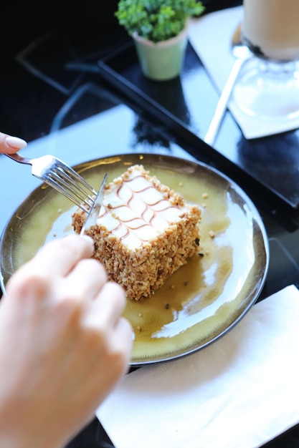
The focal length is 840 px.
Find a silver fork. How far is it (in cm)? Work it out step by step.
Location: (60, 179)
Edges: (6, 154), (94, 200)
Apparent span = √((94 − 6)² + (200 − 154)²) = 99 px
Physical span ≈ 7.4 cm
Depth = focal length × physical span / apparent span = 840 × 7.4 / 99 = 62.8 cm
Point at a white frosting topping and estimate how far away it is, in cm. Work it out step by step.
Location: (137, 210)
Edges: (103, 201), (180, 220)
Apparent span = √((180 − 103)² + (220 − 201)²) = 79 px
Physical span ≈ 5.9 cm
Depth = focal length × physical span / apparent span = 840 × 5.9 / 79 = 62.7 cm
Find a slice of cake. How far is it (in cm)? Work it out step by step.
Location: (143, 231)
Edges: (137, 165), (148, 295)
Apparent span = √((148 − 137)² + (295 − 165)²) = 130 px
Physical span ≈ 9.7 cm
Depth = focal length × physical span / apparent span = 840 × 9.7 / 130 = 62.7 cm
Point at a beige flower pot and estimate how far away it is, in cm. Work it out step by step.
Location: (161, 56)
Edges: (139, 61), (185, 50)
Apparent span = √((185 − 139)² + (61 − 50)²) = 47 px
Physical span ≈ 4.4 cm
Depth = focal length × physical span / apparent span = 840 × 4.4 / 47 = 78.6 cm
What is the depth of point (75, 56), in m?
0.852
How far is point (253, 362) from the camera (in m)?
0.593
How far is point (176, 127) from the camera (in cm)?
75.9
